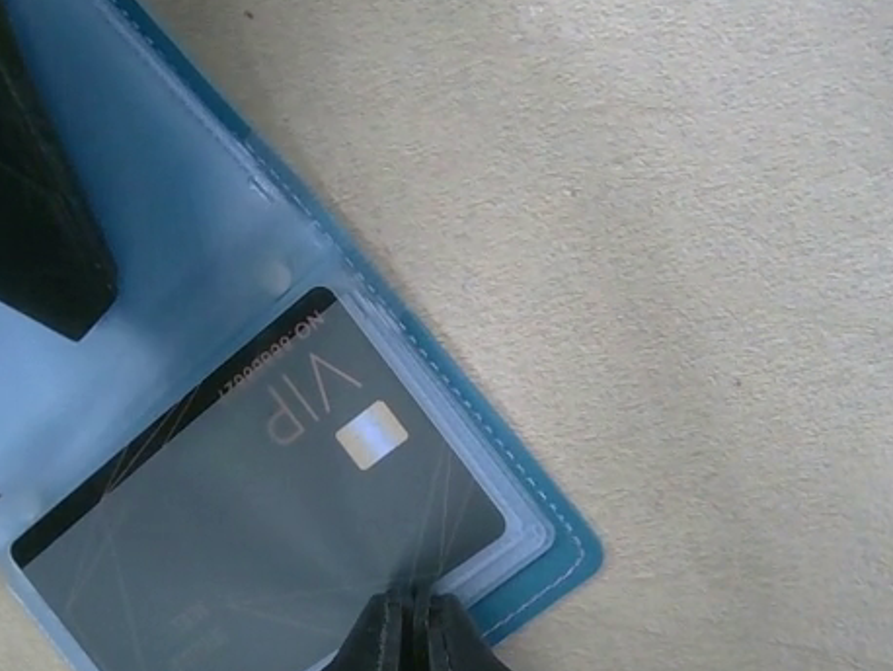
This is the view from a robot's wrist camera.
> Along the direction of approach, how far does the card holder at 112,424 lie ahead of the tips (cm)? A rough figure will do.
4 cm.
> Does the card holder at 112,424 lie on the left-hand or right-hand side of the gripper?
Left.
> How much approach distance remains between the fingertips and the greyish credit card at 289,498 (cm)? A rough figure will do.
2 cm.
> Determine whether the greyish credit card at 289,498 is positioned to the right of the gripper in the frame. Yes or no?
No.
